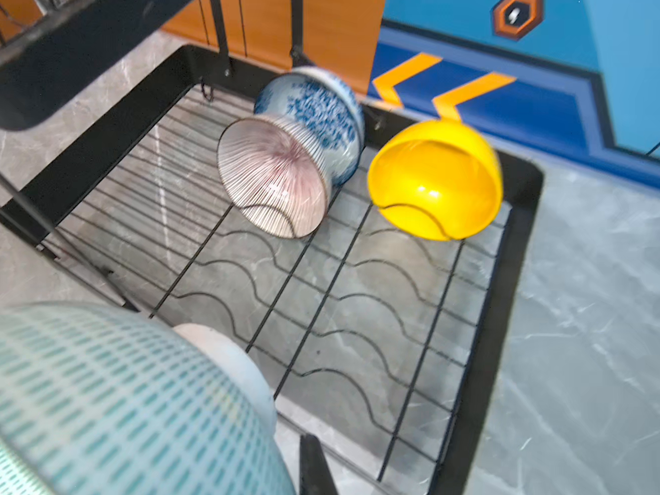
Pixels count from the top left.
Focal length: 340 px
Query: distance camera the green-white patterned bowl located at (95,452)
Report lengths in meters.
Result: approx. 0.043 meters
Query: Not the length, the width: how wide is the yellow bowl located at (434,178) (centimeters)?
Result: approx. 10.7 centimeters
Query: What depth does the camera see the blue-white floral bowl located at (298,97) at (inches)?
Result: approx. 13.8 inches
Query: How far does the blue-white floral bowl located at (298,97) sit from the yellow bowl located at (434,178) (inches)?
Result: approx. 6.2 inches
